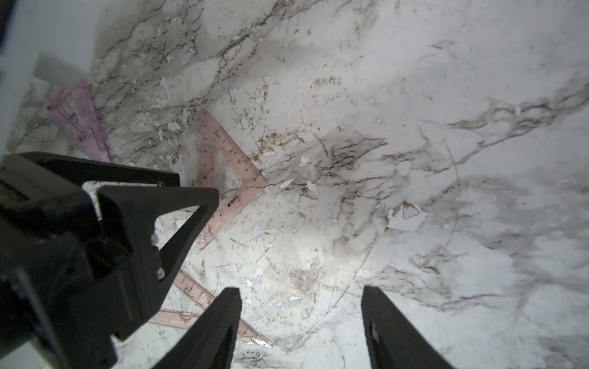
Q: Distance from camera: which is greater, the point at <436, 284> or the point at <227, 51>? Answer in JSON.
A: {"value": "point at <227, 51>"}
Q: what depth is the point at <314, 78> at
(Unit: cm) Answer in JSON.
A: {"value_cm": 15.4}
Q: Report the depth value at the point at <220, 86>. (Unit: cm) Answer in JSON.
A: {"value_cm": 17.0}
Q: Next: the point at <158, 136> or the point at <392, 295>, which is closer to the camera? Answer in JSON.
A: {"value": "point at <392, 295>"}
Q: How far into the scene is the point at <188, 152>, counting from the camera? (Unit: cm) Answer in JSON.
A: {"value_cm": 18.0}
